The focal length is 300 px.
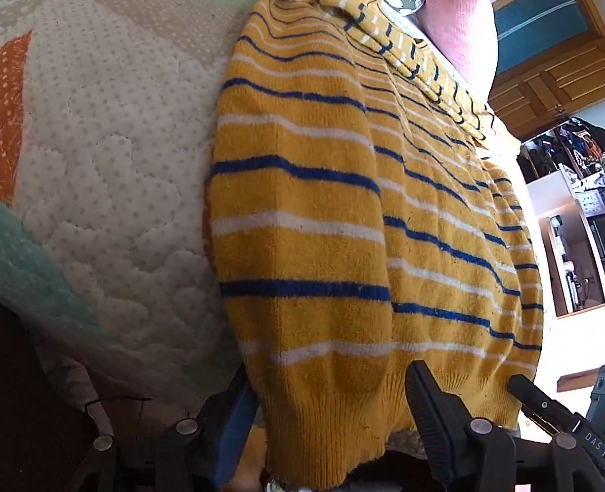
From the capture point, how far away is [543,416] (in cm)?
15.6

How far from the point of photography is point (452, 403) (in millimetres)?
77

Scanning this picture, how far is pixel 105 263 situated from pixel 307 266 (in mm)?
70

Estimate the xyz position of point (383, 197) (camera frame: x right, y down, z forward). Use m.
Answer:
(0.037, -0.023, 0.137)

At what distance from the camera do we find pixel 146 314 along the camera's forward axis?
10.4 centimetres

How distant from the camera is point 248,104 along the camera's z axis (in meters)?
0.107

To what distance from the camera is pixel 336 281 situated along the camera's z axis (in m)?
0.096

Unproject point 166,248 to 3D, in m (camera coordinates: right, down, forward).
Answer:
(-0.047, 0.000, 0.097)

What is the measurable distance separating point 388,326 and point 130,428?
51.8 cm

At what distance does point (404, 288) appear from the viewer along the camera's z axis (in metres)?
0.131

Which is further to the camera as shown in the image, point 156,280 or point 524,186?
point 524,186

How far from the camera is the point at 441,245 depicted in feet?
0.522

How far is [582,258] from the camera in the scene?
1308 mm

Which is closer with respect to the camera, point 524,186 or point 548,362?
point 548,362

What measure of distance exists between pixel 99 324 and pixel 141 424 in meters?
0.459

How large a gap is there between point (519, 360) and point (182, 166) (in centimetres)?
27.4

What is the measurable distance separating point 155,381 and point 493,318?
222 mm

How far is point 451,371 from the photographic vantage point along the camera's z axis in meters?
0.154

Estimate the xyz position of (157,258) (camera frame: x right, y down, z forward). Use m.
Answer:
(-0.050, 0.003, 0.097)

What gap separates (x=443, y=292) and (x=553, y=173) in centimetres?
192.9

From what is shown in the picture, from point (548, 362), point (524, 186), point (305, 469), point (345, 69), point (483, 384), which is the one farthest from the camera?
point (524, 186)

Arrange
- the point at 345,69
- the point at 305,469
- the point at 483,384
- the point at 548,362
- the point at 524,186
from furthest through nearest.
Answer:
the point at 524,186, the point at 548,362, the point at 483,384, the point at 345,69, the point at 305,469

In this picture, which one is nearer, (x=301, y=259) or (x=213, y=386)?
(x=301, y=259)
